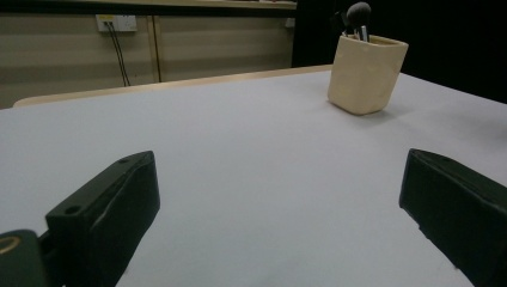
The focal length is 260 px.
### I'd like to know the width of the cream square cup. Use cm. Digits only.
9.5

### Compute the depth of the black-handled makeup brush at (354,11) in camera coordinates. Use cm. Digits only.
37.9

